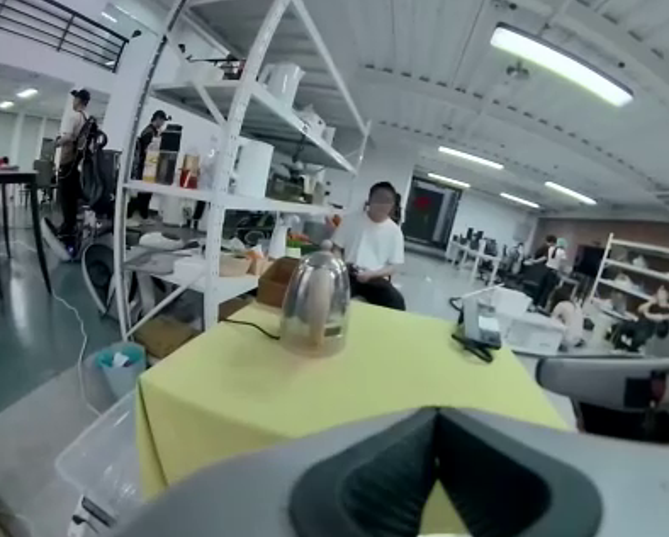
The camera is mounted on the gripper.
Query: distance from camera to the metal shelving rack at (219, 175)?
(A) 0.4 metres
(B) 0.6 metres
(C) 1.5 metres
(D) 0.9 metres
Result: (D)
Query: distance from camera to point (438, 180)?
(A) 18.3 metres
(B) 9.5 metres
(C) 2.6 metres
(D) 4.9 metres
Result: (D)
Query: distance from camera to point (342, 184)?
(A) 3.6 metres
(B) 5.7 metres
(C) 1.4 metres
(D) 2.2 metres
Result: (B)
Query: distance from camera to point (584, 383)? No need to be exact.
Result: 0.1 metres
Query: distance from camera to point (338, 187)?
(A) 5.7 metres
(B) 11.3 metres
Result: (A)
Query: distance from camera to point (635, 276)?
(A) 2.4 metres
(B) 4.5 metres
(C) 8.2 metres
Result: (A)
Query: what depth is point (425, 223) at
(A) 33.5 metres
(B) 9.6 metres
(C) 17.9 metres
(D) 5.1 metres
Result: (D)
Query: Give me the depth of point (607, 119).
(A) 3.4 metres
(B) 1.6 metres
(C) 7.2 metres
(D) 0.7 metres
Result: (B)
